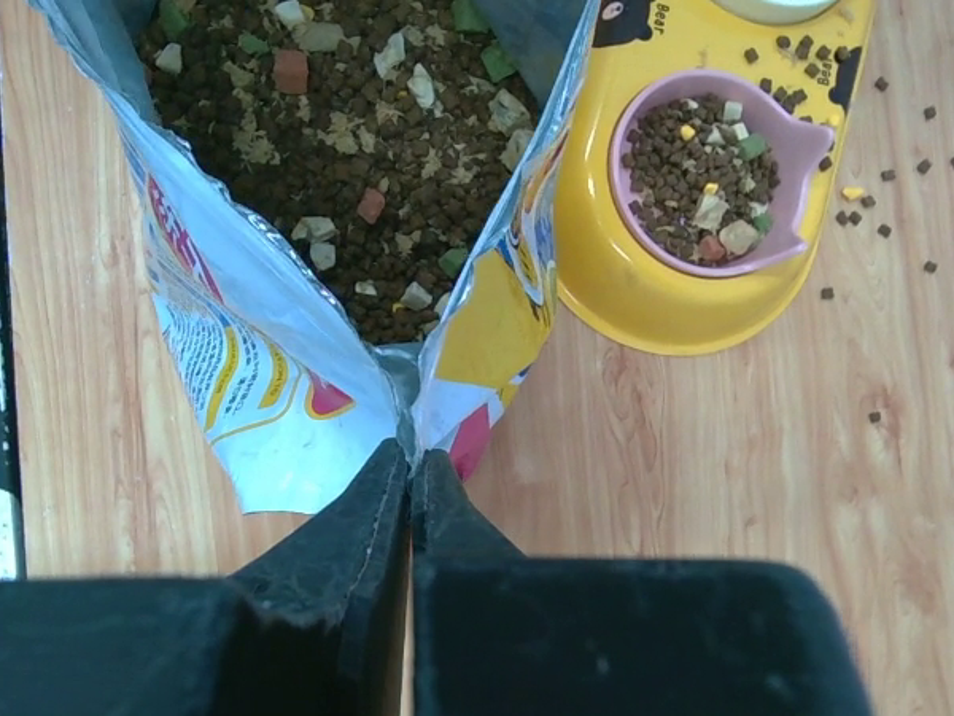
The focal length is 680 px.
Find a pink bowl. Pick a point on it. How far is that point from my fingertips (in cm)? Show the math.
Where the fingertips would meet: pixel (414, 461), depth ≈ 14.9 cm
Pink bowl: pixel (797, 139), depth ≈ 41.4 cm
Forward = object depth - fingertip depth = 41.4 - 14.9 = 26.5 cm
Right of the fingertips ≈ 22.4 cm
Down from the fingertips ≈ -16.4 cm
Total distance = √(forward² + right² + down²) = √(26.5² + 22.4² + (-16.4)²) = 38.4 cm
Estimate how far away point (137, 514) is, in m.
0.394
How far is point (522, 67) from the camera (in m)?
0.285
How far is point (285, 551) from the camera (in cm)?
8.9
